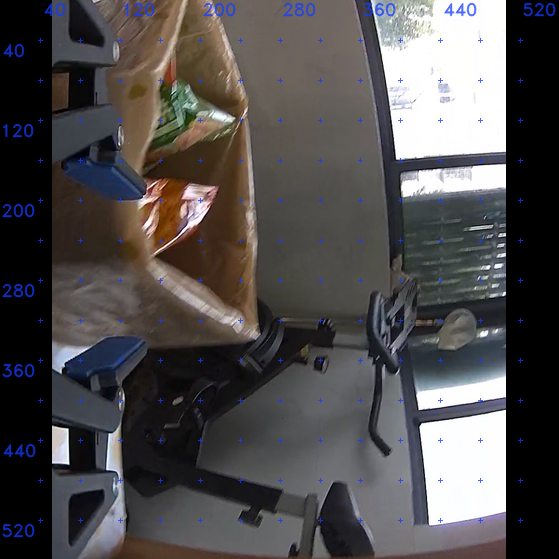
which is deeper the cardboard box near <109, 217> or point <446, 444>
point <446, 444>
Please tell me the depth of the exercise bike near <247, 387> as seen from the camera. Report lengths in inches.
44.6 in
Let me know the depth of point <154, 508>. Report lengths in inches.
39.5 in
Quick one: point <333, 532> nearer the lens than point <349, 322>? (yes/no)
yes
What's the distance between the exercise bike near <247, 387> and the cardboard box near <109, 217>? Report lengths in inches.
40.8 in
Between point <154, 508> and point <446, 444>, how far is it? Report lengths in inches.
41.1 in
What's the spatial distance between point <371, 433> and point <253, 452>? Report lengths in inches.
15.6 in
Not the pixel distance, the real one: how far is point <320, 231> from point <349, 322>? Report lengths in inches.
17.4 in
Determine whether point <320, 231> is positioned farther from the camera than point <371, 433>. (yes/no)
yes
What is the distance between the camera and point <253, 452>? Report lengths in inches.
47.8 in
